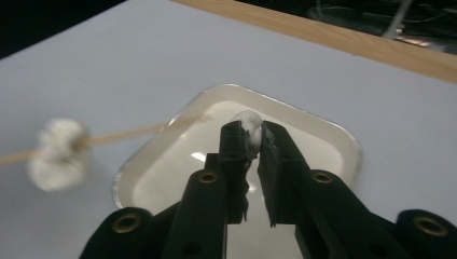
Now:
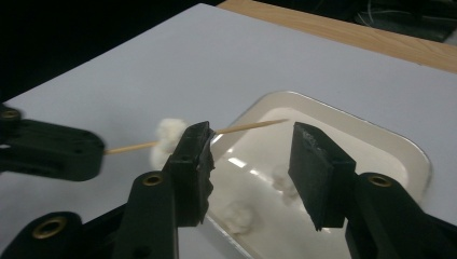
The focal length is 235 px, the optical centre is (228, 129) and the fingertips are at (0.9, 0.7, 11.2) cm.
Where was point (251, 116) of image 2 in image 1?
[192, 110]
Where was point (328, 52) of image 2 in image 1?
[271, 44]
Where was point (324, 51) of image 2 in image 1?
[268, 43]
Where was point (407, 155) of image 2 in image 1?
[341, 142]
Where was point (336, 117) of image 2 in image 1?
[277, 108]
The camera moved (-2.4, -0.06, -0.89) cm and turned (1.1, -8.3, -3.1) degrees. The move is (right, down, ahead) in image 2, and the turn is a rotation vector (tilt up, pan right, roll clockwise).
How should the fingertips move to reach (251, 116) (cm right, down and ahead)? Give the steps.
Same point in image 1: (192, 110)
Lens distortion: small
Without the rotation = (192, 110) rotated by (-1.1, 8.3, 3.1) degrees = (227, 114)
Parallax in x = 227 - 251 = -24 px
Pixels from centre = 227 - 228 = -1 px
Depth = (focal length * move right - pixels from centre * move ahead) / parallax = (235 * (-2.4) - (-1) * (-0.89)) / (-24) = (-564 - 0.89) / (-24) = -564.89 / (-24) = 23.5 cm
Right of the camera = (x - centre x) * depth / focal length = (251 - 228) * 23.5 / 235 = 2.3 cm
Down from the camera = (y - centre y) * depth / focal length = (116 - 129) * 23.5 / 235 = -1.3 cm
From the fingertips = (right, down, depth) - fingertips = (2.3, -1.3, 23.5) - (0.9, 0.7, 11.2) = (1.4, -2.0, 12.3) cm
If I closed now, would that point be between the fingertips? no
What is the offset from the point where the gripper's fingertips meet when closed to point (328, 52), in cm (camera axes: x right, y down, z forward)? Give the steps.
Same point in image 1: (271, 44)
Lens distortion: small
Without the rotation = (271, 44) rotated by (-1.1, 8.3, 3.1) degrees = (312, 49)
Parallax in x = 312 - 328 = -16 px
Pixels from centre = 312 - 228 = 84 px
Depth = (focal length * move right - pixels from centre * move ahead) / parallax = (235 * (-2.4) - 84 * (-0.89)) / (-16) = (-564 - (-74.76)) / (-16) = -489.24 / (-16) = 30.6 cm
Right of the camera = (x - centre x) * depth / focal length = (328 - 228) * 30.6 / 235 = 13.0 cm
Down from the camera = (y - centre y) * depth / focal length = (52 - 129) * 30.6 / 235 = -10.0 cm
From the fingertips = (right, down, depth) - fingertips = (13.0, -10.0, 30.6) - (0.9, 0.7, 11.2) = (12.1, -10.7, 19.4) cm
If I closed now, would that point be between the fingertips? no
